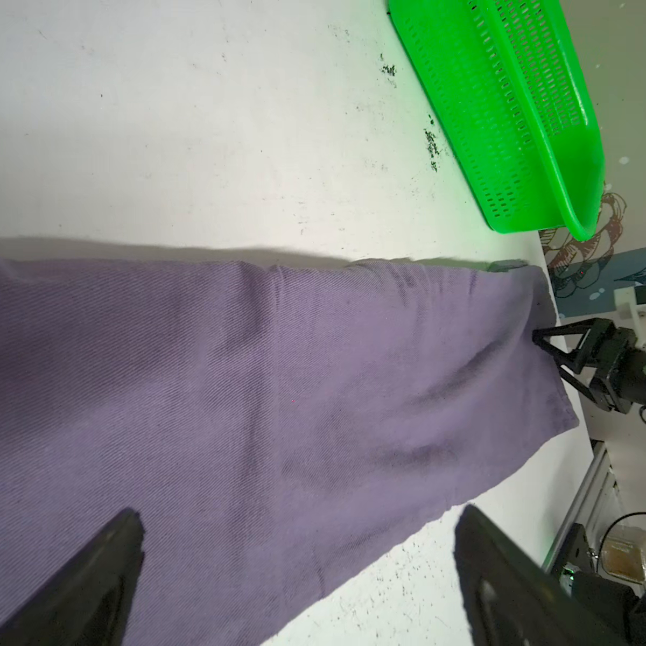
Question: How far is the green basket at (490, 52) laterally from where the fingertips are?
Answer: 7.4in to the right, more or less.

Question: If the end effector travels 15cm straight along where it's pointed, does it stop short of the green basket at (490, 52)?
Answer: Yep

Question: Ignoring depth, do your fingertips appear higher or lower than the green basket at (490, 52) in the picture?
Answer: The fingertips are lower in the picture.

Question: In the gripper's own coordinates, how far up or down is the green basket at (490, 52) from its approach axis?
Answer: Move the gripper 5.6in up.

